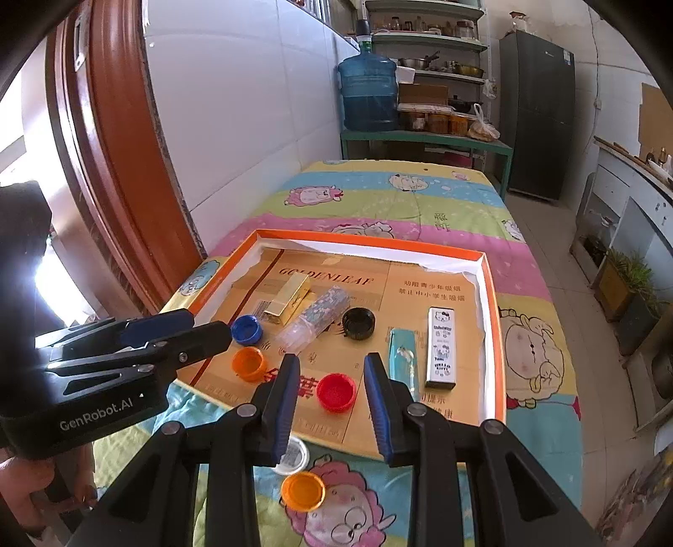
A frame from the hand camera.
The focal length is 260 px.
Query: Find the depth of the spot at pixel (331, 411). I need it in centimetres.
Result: 18.5 centimetres, roughly.
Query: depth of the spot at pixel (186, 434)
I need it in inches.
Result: 2.6 inches from the camera.
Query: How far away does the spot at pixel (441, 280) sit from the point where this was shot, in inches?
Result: Approximately 11.1 inches.
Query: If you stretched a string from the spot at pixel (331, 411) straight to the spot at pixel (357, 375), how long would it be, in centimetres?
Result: Roughly 3.9 centimetres.
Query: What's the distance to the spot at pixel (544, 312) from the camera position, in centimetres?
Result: 23.1 centimetres.
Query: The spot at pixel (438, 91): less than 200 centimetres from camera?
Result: Yes
